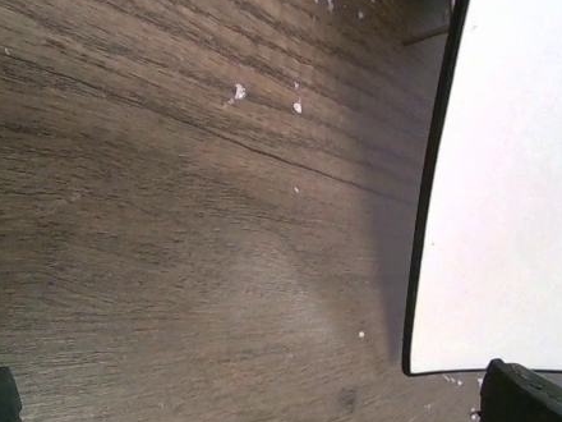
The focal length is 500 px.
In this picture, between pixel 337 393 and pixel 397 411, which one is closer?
pixel 337 393

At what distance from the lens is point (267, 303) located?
0.166 metres

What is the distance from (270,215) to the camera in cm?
16.9

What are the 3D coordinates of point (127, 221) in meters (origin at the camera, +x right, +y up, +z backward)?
(-0.038, -0.003, -0.121)

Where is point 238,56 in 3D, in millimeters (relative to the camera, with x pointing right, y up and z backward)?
(-14, 49, -158)

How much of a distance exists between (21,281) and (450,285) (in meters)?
0.167

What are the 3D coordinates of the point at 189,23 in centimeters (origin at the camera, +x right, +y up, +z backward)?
(-2.6, 5.3, -14.1)

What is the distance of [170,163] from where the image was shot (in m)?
0.134

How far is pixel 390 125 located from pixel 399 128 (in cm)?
1.1

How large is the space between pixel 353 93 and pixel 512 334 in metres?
0.125

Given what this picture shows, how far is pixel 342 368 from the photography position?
0.679 feet

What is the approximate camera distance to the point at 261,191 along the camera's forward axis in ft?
0.544

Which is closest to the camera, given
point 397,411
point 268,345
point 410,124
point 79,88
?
point 79,88

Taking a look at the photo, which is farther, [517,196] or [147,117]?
[517,196]

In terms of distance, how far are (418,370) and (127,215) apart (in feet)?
0.570

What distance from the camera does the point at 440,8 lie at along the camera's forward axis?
32.2cm

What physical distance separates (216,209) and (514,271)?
129 mm

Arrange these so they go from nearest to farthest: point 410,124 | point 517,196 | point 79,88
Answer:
1. point 79,88
2. point 517,196
3. point 410,124

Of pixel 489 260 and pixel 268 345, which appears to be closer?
pixel 268 345

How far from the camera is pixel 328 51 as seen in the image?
0.205 meters

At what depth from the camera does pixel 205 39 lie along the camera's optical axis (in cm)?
14.6

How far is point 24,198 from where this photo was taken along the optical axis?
0.100m

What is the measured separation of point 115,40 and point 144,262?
0.056 metres
